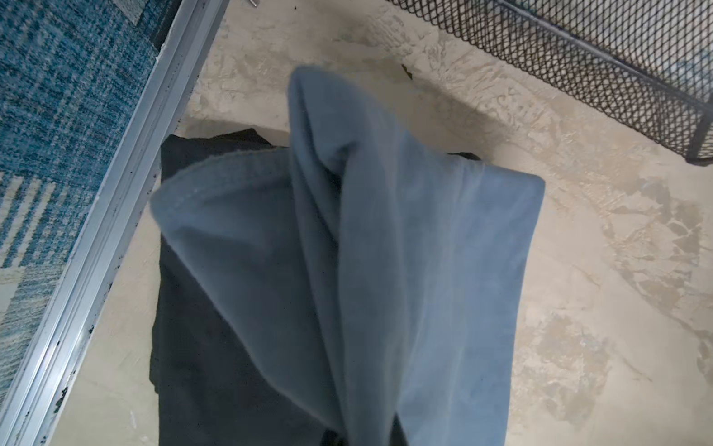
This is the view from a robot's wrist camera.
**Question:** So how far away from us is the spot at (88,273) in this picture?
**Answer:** 28.5 centimeters

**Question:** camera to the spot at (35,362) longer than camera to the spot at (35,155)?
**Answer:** Yes

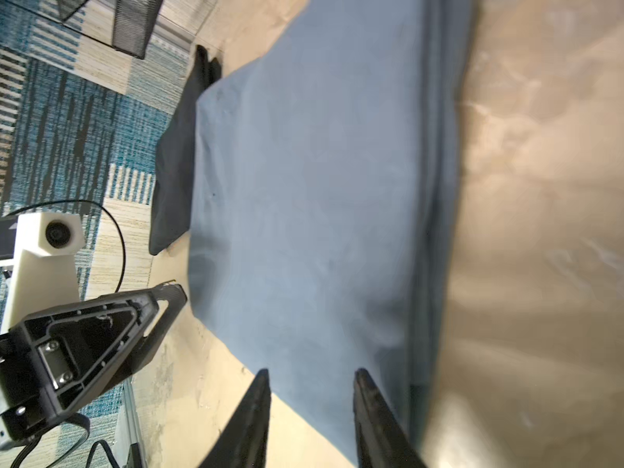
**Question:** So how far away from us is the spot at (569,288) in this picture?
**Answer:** 7.7 centimeters

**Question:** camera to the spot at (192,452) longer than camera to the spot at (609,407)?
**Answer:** Yes

